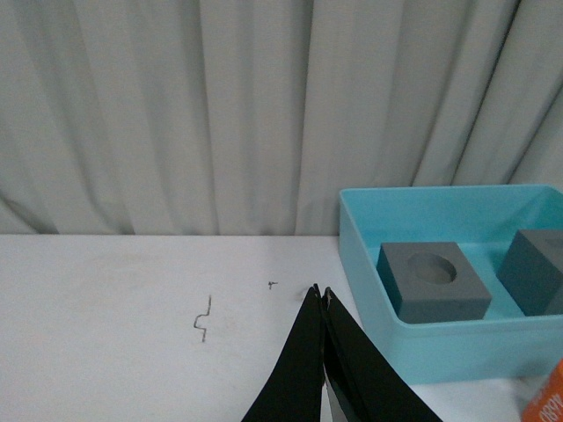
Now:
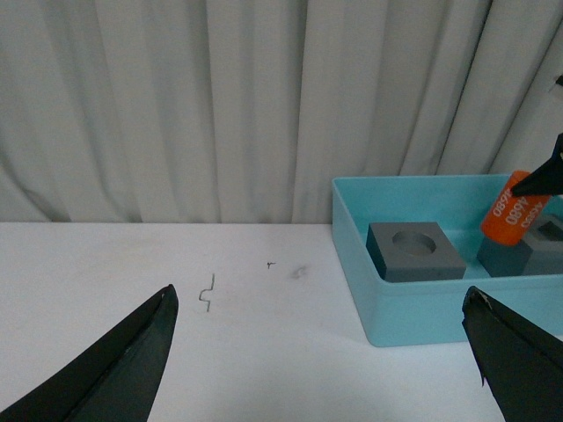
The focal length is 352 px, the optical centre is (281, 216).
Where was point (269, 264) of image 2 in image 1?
[271, 284]
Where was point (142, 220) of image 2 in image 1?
[134, 232]
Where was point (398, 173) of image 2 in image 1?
[412, 181]
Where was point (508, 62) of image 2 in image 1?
[540, 61]
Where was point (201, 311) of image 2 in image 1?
[195, 341]
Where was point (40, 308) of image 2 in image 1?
[18, 337]
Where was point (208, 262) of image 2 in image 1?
[205, 281]
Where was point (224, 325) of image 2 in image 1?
[221, 359]
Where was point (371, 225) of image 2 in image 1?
[383, 245]
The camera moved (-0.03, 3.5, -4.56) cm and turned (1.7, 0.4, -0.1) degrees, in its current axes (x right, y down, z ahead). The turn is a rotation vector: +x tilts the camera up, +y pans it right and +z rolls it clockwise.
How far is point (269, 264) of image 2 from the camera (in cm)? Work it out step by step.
In image 1: (271, 284)
Lens distortion: small
Without the rotation = (271, 284) rotated by (-1.7, -0.4, 0.1) degrees = (268, 295)
Shift in y = 295 - 264 = 31 px
Pixels from centre = 295 - 216 = 79 px
Depth = (focal length · move down - pixels from centre · move ahead) / shift = (352 · 3.5 - 79 · (-4.56)) / 31 = (1232 - (-360.24)) / 31 = 1592.24 / 31 = 51.4 cm
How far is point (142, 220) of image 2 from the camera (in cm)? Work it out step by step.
In image 1: (134, 232)
Lens distortion: small
Without the rotation = (134, 232) rotated by (-1.7, -0.4, 0.1) degrees = (131, 242)
Shift in y = 242 - 220 = 22 px
Pixels from centre = 242 - 216 = 26 px
Depth = (focal length · move down - pixels from centre · move ahead) / shift = (352 · 3.5 - 26 · (-4.56)) / 22 = (1232 - (-118.56)) / 22 = 1350.56 / 22 = 61.4 cm
